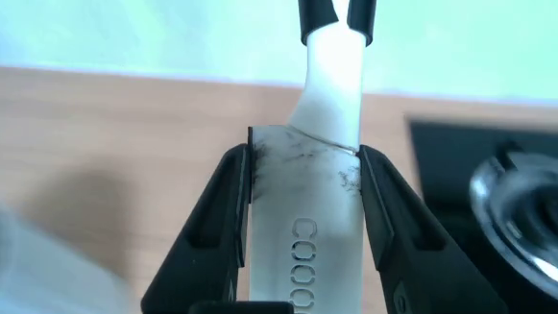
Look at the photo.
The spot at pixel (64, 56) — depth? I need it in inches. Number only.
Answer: 22.8
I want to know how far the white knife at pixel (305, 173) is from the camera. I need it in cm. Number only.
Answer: 13.5
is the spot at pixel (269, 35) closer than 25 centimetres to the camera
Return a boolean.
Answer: False
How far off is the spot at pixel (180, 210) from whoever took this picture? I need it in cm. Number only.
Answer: 41.3
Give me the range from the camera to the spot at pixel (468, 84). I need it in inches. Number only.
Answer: 20.1
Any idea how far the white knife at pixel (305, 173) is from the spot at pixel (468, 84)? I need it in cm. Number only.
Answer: 49.7
